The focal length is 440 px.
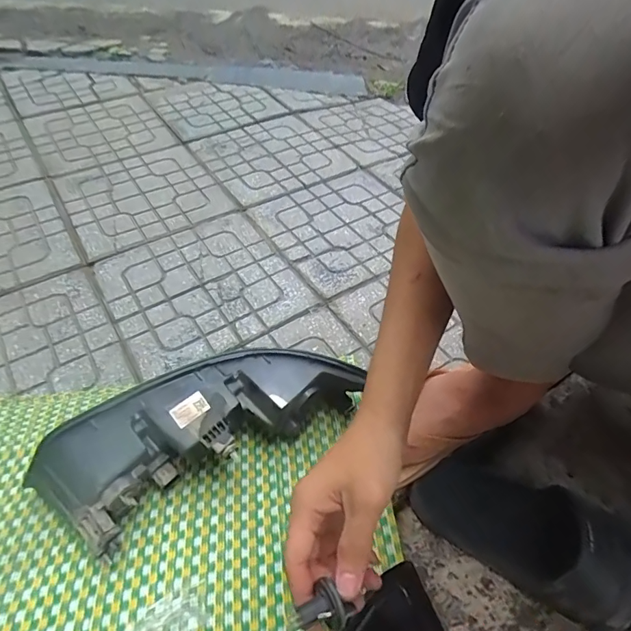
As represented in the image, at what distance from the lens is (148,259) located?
784mm

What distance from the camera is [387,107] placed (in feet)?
3.833

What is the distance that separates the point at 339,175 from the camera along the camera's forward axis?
950 mm

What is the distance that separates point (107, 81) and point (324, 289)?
0.993 metres

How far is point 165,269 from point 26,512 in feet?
1.337

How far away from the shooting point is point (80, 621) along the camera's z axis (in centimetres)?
43.4

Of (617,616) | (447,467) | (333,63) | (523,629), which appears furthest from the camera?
(333,63)

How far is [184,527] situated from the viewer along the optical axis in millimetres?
489

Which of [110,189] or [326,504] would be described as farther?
[110,189]

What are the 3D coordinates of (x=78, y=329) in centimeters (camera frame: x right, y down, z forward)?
(-36.5, 2.2, 68.4)

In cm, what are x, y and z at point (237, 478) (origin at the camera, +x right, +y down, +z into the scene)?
(-9.2, 19.2, 52.4)

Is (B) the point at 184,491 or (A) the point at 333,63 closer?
(B) the point at 184,491

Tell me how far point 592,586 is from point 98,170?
3.525 ft

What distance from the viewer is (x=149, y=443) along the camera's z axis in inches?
19.39

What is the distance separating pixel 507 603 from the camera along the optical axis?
459 millimetres

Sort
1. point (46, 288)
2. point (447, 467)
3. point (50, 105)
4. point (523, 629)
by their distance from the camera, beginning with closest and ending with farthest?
1. point (523, 629)
2. point (447, 467)
3. point (46, 288)
4. point (50, 105)

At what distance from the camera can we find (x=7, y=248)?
79.1 centimetres

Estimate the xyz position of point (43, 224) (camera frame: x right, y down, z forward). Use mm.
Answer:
(-510, -171, 833)

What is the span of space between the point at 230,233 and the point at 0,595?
59.8 cm

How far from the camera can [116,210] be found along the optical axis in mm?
866

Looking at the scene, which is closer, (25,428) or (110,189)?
(25,428)

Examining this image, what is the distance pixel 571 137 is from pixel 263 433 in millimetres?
484

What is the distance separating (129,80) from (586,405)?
1.339m
